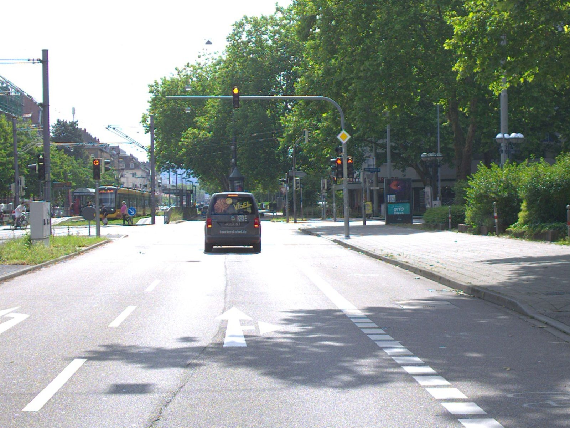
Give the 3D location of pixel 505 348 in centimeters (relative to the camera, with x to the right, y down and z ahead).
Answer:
(231, 140, 1277)

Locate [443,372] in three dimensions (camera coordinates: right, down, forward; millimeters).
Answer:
(1409, 1393, 10834)

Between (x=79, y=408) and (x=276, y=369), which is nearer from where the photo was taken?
(x=79, y=408)

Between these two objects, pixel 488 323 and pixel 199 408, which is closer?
pixel 199 408

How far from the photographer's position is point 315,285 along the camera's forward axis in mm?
22664

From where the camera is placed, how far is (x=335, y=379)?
1048 cm

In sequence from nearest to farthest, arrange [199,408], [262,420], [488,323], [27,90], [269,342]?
[262,420] < [199,408] < [269,342] < [488,323] < [27,90]

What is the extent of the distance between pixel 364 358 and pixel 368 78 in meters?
53.7

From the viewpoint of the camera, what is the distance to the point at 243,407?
892cm

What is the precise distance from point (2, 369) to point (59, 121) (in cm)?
3832

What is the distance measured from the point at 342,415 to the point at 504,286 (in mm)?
11948

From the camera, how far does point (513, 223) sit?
42.4 metres

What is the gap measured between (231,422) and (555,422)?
7.17 ft

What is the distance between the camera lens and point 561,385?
1011cm

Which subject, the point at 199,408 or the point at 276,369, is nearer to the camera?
the point at 199,408

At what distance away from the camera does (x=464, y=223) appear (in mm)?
50515

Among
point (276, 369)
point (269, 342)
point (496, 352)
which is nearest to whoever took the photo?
point (276, 369)

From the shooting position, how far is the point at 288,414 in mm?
8630

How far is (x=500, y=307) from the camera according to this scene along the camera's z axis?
1806cm

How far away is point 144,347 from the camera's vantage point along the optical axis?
41.8 ft

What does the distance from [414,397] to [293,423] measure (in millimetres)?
1480

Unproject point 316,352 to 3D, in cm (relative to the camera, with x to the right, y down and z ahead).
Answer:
(31, 138, 1222)

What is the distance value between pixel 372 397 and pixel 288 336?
464cm
